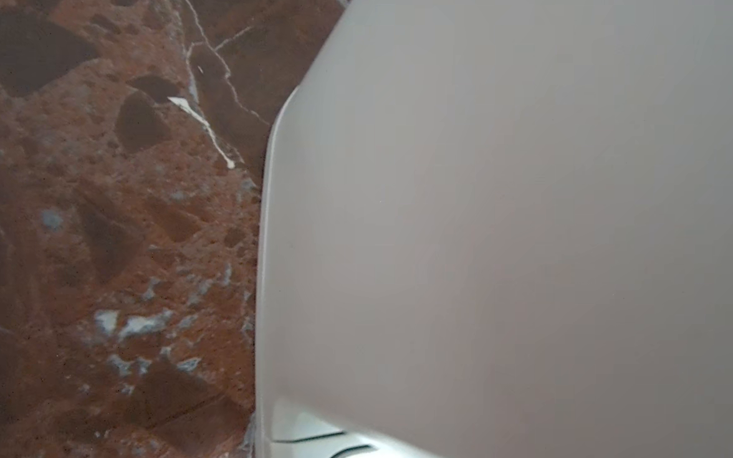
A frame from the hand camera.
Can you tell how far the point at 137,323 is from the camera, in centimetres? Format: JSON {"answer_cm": 12.8}
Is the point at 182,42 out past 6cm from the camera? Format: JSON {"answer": true}
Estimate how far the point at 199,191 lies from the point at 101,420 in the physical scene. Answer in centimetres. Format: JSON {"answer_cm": 7.0}
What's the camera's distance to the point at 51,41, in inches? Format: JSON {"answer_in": 5.3}
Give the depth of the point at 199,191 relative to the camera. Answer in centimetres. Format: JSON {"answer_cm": 14.3}
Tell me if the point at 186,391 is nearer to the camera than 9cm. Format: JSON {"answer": false}
